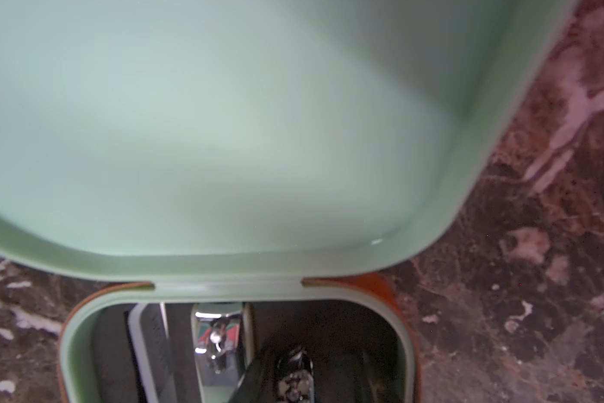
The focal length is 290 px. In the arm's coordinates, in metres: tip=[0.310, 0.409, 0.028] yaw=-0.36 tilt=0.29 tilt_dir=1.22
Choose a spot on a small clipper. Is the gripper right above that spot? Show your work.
Small clipper: pixel (295, 389)
Going straight down, the gripper lands at: (313, 363)
Gap right in the picture: about -0.006 m
Gap up in the picture: about -0.007 m
Picture right, in the arm's axes = (cos(yaw), sin(yaw)) = (cos(-0.36), sin(-0.36)) = (0.936, -0.352)
Picture up, in the arm's axes = (-sin(yaw), cos(yaw)) = (0.352, 0.936)
Move = gap right * picture right + gap up * picture up = -0.006 * (0.936, -0.352) + (-0.007) * (0.352, 0.936) = (-0.008, -0.004) m
Goal = tip + move = (0.310, 0.409) + (-0.008, -0.004) = (0.302, 0.405) m
Distance to move = sqrt((-0.008)^2 + (-0.004)^2) = 0.009 m
Lined up (within 0.02 m)? 0.009 < 0.02, so yes
